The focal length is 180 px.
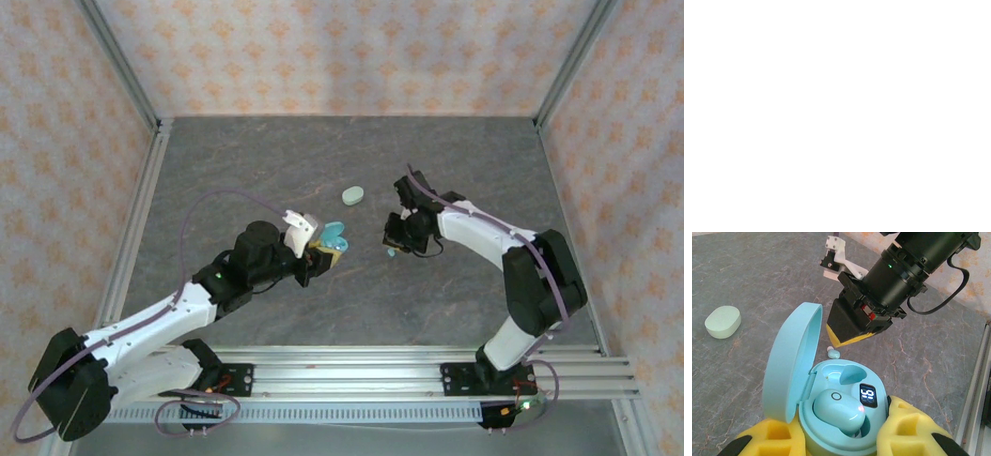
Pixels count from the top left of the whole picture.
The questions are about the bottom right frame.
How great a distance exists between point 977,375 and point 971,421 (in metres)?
0.118

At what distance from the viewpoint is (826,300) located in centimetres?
41.9

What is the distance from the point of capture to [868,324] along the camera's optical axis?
0.664ft

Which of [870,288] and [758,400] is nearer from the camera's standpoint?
[870,288]

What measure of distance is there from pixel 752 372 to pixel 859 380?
22.2 centimetres

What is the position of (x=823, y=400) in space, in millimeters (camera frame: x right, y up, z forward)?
(-6, -22, 72)

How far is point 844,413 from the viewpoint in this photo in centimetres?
6.9

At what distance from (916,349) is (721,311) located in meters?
0.378

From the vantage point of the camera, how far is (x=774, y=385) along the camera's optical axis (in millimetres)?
59

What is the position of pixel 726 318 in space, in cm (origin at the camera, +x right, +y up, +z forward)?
(-18.1, 4.1, 29.4)

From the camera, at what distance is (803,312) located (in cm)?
7.3

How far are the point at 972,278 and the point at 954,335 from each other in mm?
240

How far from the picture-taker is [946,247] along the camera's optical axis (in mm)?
175

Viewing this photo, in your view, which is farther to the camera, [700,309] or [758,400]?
[700,309]

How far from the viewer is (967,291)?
1.921 feet

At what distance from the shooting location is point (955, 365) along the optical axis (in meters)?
0.391
